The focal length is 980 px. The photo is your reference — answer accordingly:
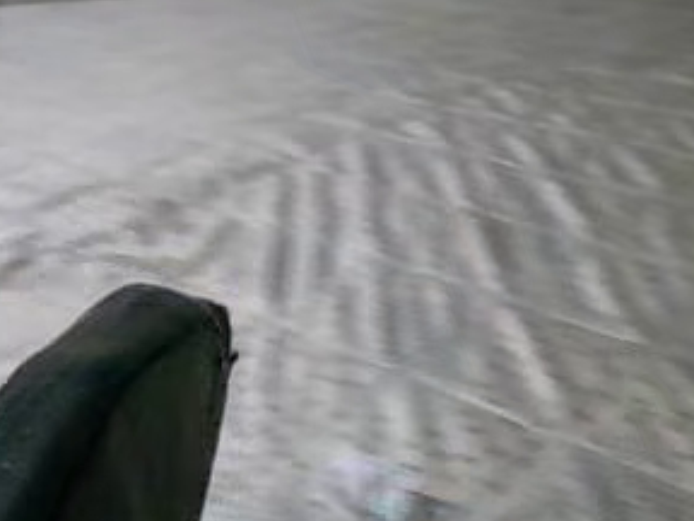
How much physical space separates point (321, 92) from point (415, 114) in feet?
0.422

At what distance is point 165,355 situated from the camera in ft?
0.281

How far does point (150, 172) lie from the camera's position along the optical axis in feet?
2.775

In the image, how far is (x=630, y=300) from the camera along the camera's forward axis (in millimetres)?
579

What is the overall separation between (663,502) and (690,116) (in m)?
0.527

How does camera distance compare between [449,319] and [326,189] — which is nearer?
[449,319]

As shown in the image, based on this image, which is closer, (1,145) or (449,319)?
(449,319)

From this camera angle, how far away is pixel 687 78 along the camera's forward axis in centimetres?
96.1

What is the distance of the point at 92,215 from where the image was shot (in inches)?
30.66

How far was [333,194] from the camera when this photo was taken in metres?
0.771

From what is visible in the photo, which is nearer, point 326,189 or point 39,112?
point 326,189

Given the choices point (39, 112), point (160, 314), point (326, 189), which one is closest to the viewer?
point (160, 314)

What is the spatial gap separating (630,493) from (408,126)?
0.522m

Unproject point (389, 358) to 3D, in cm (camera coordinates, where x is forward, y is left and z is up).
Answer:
(54.9, -2.5, -5.5)

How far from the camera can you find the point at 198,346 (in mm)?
95

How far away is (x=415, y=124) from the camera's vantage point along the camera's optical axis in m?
0.899

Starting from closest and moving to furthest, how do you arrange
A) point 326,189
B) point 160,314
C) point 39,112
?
point 160,314, point 326,189, point 39,112

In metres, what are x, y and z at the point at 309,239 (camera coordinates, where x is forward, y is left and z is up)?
(0.699, 0.024, 0.014)

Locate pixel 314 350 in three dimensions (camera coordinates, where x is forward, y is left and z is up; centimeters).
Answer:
(56.6, 1.7, -5.2)

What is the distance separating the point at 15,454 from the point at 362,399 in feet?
1.495

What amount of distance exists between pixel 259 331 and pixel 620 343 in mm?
212

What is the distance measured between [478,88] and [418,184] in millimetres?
256

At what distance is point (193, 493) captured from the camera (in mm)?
97
